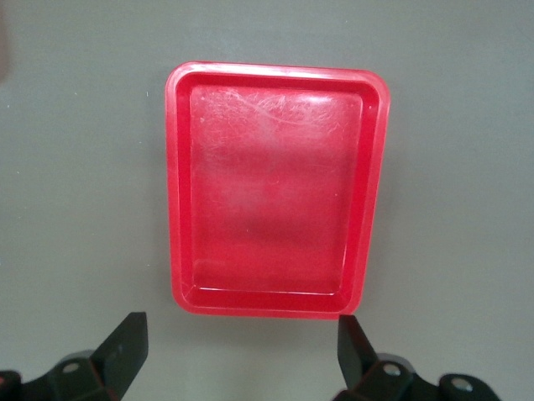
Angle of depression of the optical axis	74 deg
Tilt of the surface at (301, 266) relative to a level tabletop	0 deg
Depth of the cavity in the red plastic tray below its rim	2.9 centimeters
